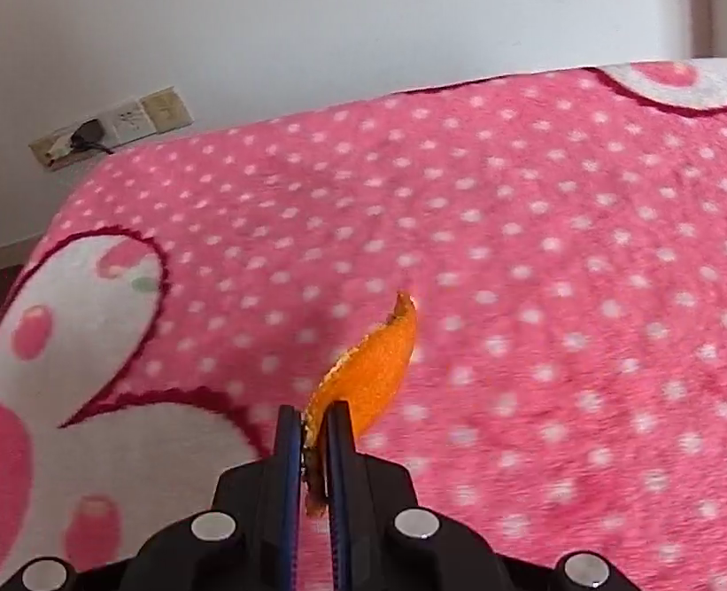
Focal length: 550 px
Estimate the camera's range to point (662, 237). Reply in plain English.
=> Somewhere near 18.0 centimeters.
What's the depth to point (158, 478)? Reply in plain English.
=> Looks like 18.1 centimeters.
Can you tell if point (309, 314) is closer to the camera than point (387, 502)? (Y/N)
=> N
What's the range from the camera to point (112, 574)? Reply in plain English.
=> Its depth is about 6.9 centimeters.
